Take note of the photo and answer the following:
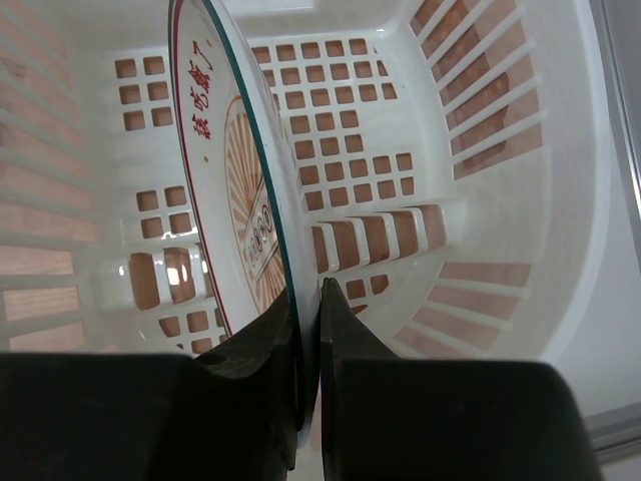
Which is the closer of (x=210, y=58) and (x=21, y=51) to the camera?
(x=210, y=58)

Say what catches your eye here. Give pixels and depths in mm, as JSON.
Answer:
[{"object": "sunburst plate", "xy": [240, 200], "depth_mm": 203}, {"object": "slotted wall", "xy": [482, 120], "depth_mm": 288}]

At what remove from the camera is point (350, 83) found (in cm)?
34.3

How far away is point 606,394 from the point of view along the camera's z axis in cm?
37.9

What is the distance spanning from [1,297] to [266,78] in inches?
9.57

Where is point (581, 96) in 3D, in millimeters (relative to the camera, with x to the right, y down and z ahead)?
(136, -76, 210)

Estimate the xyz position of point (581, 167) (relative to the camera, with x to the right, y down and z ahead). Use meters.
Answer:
(0.136, -0.038, 0.210)

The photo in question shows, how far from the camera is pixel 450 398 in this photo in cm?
3.2

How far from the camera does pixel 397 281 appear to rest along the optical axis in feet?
1.106

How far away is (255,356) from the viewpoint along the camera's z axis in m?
0.077

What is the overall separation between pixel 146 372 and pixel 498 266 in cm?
25.7

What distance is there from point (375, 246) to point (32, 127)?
0.752 ft

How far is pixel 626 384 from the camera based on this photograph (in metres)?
0.384

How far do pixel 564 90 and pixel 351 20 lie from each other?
19.3 cm

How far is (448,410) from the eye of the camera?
31 mm

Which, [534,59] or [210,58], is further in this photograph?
[534,59]

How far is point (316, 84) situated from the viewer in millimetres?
338

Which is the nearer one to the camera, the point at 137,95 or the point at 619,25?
the point at 137,95
